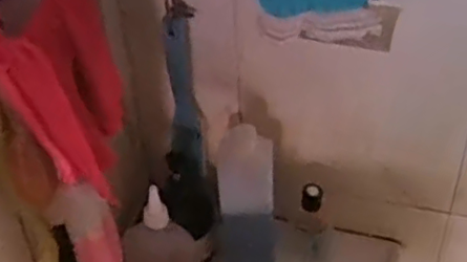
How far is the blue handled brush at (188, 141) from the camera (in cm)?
75.1
